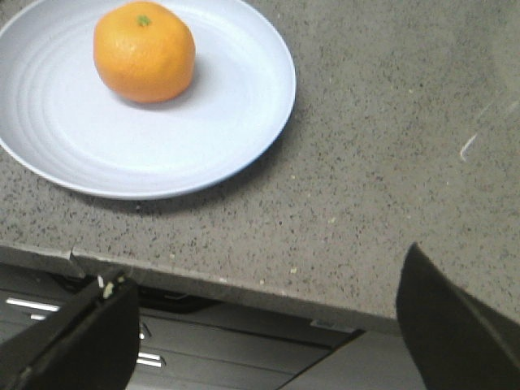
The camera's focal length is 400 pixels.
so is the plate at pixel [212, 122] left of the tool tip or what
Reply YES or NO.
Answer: YES
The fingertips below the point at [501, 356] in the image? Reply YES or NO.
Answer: NO
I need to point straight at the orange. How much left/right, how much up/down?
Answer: 8.1 centimetres left, then 5.9 centimetres up
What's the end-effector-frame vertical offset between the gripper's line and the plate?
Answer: 0.7 centimetres up
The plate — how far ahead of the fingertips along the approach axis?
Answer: 21.5 centimetres
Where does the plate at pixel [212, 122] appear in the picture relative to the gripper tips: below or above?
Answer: above
